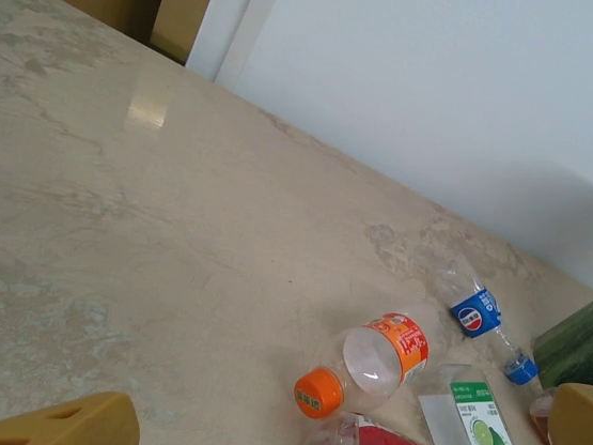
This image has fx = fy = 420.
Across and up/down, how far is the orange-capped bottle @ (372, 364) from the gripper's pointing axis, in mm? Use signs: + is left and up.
[-25, -137]
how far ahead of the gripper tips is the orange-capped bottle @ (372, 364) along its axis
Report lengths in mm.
173
